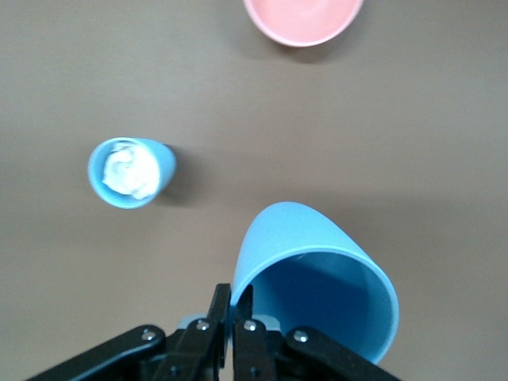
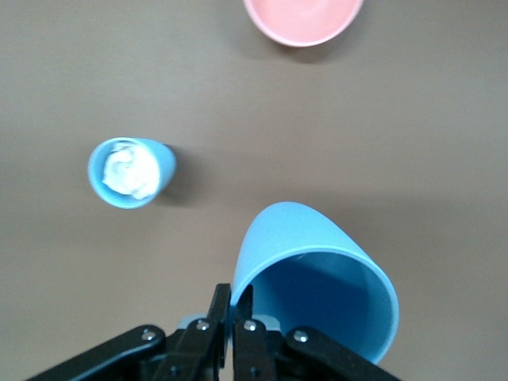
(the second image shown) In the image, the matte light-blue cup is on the left.
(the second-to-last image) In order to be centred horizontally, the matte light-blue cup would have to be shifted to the right.
